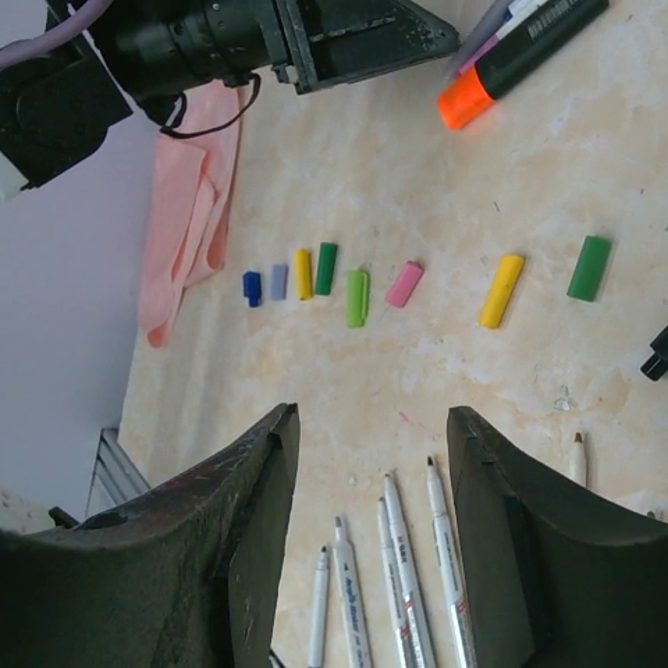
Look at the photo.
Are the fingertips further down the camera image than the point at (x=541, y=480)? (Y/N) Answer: N.
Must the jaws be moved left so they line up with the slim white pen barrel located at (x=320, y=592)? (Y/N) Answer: Y
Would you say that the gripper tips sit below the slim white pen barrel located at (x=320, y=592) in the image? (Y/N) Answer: N.
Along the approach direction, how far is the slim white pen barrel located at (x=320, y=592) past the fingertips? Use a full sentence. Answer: The forward offset of the slim white pen barrel located at (x=320, y=592) from the gripper's fingertips along the tool axis is 2.9 cm.
